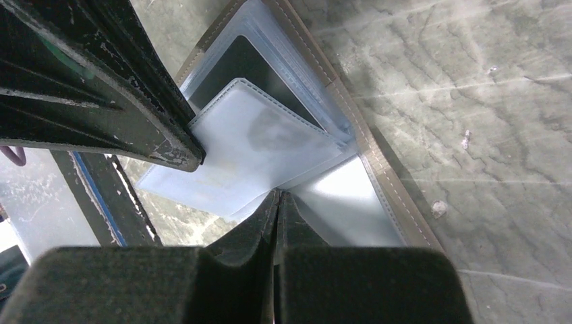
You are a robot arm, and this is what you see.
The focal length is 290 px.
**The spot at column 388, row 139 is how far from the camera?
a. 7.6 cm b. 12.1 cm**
b.

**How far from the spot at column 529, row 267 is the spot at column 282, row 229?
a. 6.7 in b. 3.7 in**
b.

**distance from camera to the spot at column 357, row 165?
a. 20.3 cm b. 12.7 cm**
b.

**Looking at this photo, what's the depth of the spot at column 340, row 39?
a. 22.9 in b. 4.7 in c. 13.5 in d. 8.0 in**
b.

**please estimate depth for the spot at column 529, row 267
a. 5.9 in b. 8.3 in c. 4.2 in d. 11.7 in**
c.

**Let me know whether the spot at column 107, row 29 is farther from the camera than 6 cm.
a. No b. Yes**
b.

